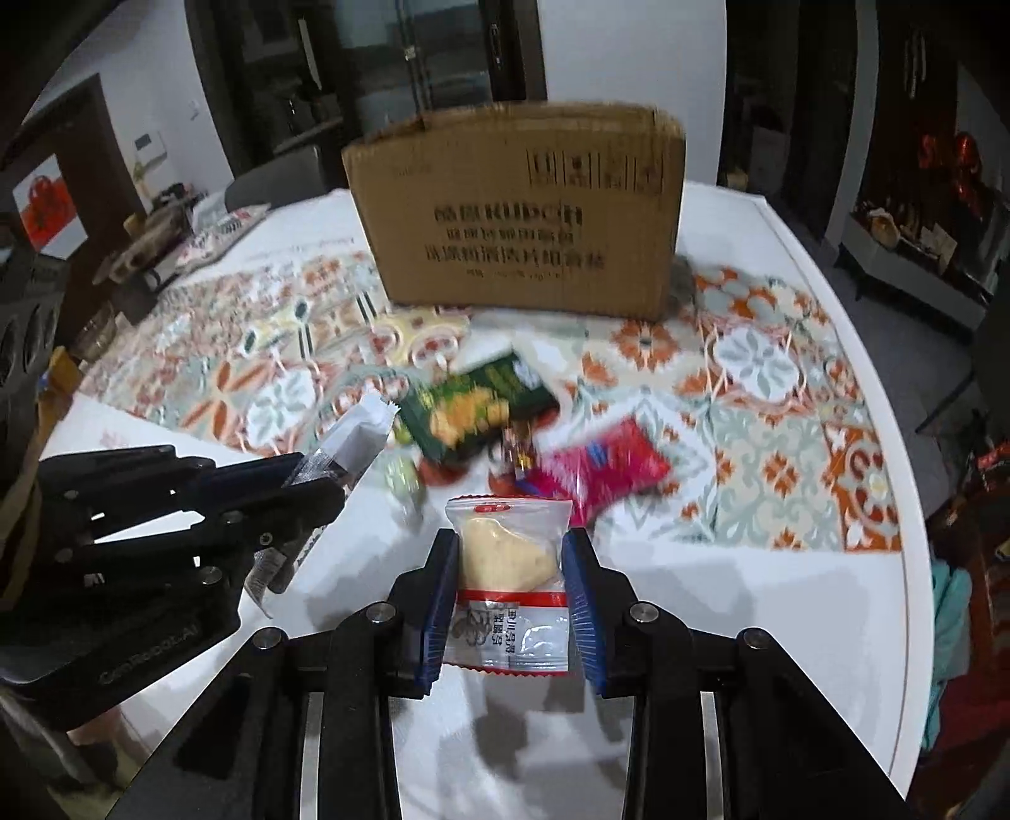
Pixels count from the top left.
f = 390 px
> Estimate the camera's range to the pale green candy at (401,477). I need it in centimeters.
22.7
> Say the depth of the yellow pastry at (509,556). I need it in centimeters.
11.8
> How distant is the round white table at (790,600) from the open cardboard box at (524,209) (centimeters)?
28.4
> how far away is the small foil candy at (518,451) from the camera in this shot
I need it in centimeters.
20.8
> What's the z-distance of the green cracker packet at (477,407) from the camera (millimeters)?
222
